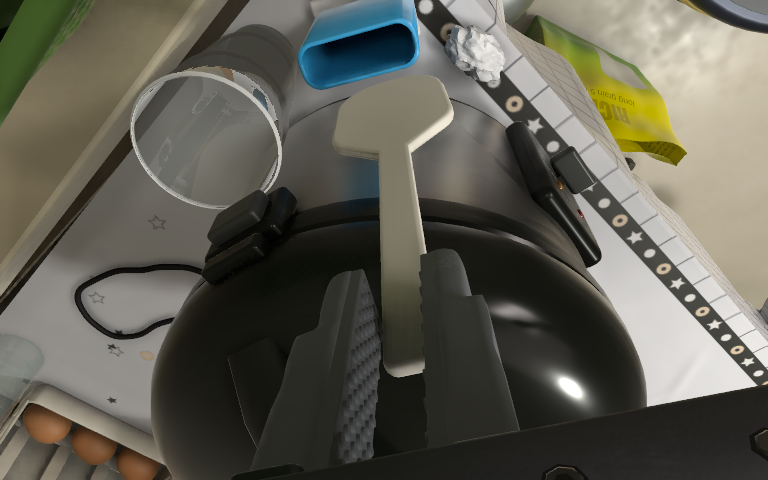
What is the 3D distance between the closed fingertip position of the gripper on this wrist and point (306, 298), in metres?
0.09

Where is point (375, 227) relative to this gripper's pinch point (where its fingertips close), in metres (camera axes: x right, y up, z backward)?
(-0.009, 0.020, -0.093)

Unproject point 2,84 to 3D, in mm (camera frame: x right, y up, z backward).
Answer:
(-105, 43, -150)

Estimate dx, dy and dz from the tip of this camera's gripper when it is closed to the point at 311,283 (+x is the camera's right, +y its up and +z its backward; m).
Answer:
(-0.036, -0.004, -0.081)

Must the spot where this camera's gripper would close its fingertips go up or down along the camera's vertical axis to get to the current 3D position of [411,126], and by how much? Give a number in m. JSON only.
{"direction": "up", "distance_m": 0.066}

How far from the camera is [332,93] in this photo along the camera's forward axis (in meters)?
0.44

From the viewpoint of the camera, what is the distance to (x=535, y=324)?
0.24 metres

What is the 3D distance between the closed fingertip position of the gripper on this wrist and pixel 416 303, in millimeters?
7

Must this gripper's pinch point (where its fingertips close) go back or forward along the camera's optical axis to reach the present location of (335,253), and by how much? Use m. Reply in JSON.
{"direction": "forward", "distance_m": 0.085}

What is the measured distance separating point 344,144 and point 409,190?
60 millimetres

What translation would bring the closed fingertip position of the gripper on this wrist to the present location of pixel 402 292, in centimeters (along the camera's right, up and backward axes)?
(0.1, -0.1, -0.8)

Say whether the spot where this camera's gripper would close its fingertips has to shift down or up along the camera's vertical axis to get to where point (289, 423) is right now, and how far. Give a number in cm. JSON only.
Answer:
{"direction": "down", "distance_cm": 1.8}

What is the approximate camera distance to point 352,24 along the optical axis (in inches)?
13.10

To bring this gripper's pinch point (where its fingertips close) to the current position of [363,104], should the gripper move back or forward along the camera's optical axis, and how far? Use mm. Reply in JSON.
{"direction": "forward", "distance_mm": 128}

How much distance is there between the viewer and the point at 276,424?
0.10 m

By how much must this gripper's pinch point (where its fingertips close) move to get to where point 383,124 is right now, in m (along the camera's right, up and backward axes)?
(-0.005, 0.069, -0.103)

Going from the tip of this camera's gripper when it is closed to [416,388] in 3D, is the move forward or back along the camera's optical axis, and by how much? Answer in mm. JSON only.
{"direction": "forward", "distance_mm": 84}

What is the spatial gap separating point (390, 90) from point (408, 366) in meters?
0.18

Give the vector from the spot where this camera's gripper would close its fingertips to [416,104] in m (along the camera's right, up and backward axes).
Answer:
(0.011, 0.080, -0.110)
